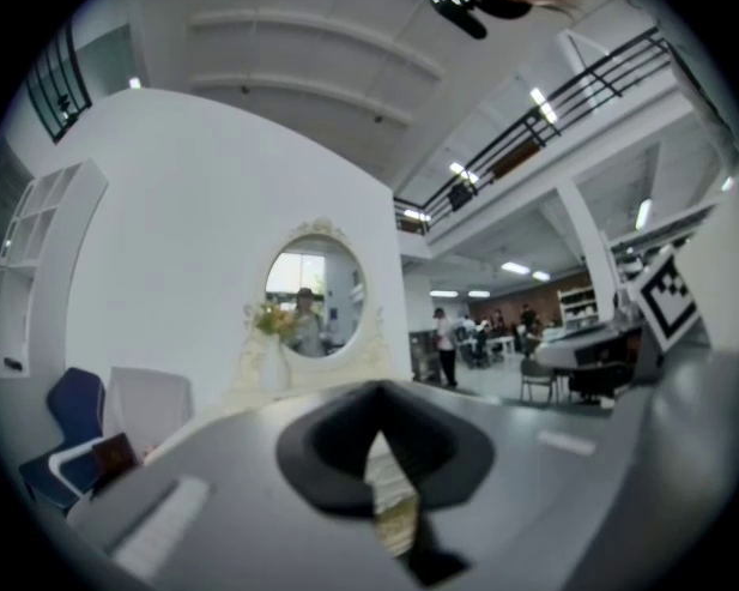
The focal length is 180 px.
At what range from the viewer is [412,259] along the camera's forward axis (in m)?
3.012

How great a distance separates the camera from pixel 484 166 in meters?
2.140

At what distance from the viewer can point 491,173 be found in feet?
6.578

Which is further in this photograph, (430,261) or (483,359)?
(483,359)

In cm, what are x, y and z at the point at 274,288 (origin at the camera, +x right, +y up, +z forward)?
(-40.1, 3.0, 72.0)

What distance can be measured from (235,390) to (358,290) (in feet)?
2.225

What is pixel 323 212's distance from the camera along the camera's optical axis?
2.836ft

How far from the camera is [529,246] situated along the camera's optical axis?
2989 millimetres

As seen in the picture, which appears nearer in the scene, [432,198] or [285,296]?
[285,296]

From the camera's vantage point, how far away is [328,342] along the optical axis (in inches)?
30.07

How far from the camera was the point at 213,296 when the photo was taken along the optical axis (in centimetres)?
61.1

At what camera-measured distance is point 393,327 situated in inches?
34.55

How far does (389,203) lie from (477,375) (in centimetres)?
363.4

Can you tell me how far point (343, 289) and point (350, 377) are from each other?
39.7 cm

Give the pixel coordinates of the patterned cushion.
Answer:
(393, 512)

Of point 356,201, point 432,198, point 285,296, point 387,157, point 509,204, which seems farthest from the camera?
point 387,157

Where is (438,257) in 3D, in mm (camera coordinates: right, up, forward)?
(1227, 680, 3039)

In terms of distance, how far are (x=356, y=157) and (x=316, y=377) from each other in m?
4.868
